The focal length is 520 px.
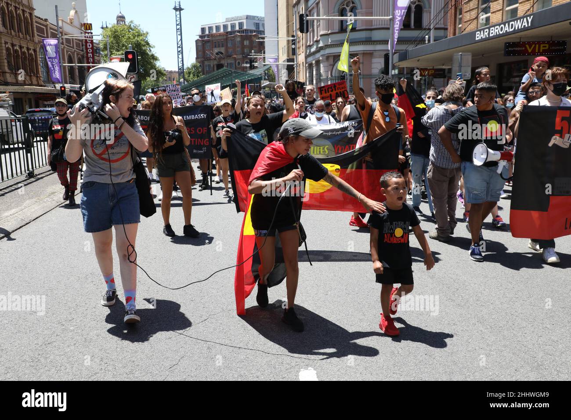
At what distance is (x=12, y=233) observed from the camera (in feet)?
26.3

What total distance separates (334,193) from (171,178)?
2.54m

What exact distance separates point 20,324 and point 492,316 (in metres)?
4.14

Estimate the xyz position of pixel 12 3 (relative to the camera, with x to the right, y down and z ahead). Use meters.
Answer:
(-27.38, -20.68, 52.22)

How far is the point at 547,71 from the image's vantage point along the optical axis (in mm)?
6703

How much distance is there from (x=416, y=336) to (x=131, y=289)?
2.47 meters

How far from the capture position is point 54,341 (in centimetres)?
419

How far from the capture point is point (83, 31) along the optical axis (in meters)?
79.5

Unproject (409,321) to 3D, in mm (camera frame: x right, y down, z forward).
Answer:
(1084, 976, 4562)

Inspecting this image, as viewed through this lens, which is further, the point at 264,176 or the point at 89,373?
the point at 264,176

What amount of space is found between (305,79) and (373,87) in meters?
21.2

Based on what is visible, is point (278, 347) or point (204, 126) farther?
point (204, 126)

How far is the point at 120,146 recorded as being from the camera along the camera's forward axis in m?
4.53

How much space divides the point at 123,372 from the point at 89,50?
78.0m

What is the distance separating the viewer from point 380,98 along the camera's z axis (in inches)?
281

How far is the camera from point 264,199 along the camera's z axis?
14.6 ft

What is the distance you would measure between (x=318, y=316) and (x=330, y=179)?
4.06 feet

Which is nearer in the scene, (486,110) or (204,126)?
(486,110)

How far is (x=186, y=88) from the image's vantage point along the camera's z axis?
4281 centimetres

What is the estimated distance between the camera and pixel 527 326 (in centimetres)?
439
